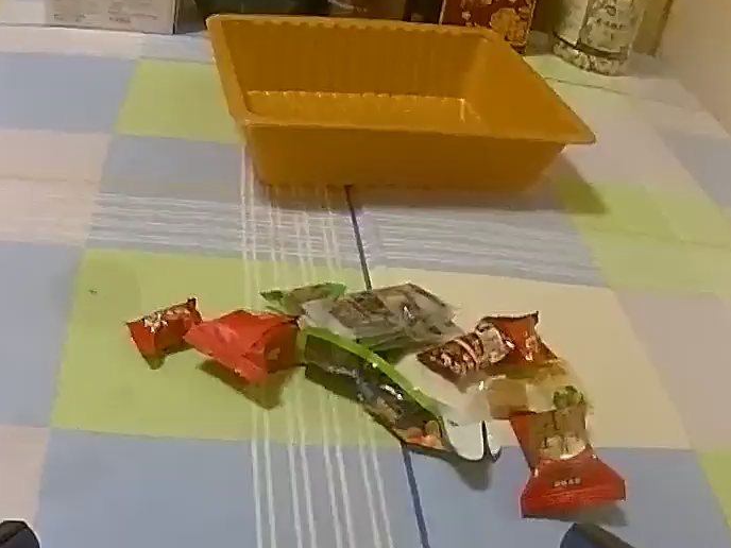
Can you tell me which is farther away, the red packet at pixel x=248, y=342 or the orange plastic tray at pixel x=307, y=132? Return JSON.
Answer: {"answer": "orange plastic tray"}
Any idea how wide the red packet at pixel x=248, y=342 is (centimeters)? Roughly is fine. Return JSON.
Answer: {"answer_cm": 4}
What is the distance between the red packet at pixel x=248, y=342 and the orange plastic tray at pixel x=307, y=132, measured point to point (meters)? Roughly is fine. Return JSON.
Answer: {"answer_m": 0.18}
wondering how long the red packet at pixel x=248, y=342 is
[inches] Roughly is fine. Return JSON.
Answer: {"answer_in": 2}
